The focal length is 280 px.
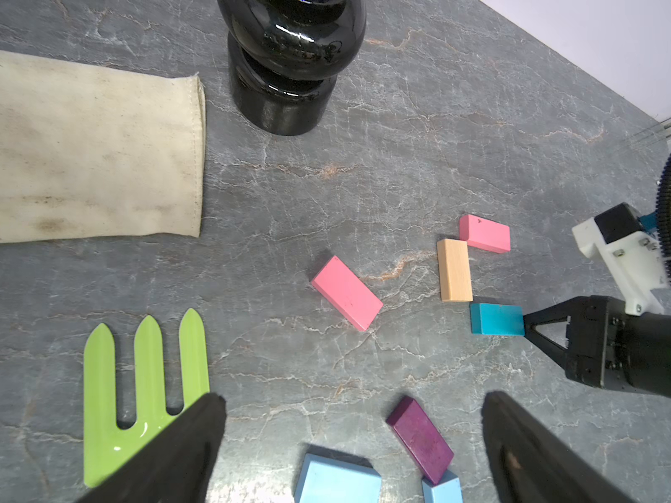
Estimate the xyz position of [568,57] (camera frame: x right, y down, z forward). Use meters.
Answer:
(0.419, -0.327, 0.485)

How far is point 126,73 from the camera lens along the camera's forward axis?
23.0 centimetres

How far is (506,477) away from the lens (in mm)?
79

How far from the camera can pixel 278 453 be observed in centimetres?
21.2

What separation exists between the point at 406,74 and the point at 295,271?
26.7cm

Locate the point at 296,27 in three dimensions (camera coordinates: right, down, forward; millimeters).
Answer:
(-24, -134, 179)

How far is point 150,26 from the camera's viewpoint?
0.249 metres

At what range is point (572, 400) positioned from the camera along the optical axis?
316 mm

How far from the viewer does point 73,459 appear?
0.584 feet

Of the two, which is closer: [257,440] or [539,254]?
[257,440]

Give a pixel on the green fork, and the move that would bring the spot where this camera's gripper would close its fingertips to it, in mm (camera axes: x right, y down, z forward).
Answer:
[146, 391], offset (-128, 37, 96)

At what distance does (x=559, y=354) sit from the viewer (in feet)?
0.768

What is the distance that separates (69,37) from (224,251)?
0.196 m

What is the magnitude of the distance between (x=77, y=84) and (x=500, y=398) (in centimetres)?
31.9

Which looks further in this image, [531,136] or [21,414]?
[531,136]

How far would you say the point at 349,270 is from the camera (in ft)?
0.801

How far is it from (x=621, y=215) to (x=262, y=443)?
0.330m

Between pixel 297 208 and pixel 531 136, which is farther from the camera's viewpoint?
pixel 531 136

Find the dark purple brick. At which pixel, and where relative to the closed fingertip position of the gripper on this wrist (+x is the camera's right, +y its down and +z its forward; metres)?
(420, 439), offset (0.067, 0.098, 0.139)
